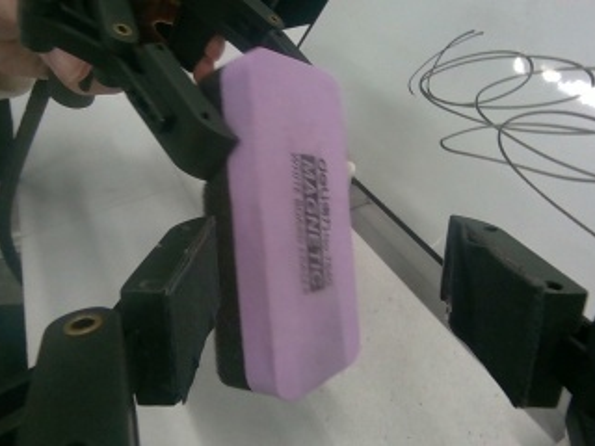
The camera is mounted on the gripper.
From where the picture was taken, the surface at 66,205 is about 27.6 cm away.
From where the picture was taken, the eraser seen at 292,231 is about 12.9 cm away.
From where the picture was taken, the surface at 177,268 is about 7.3 cm away.
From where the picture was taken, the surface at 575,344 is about 6.7 cm away.
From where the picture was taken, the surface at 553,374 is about 7.1 cm away.
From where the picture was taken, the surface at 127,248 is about 24.7 cm away.
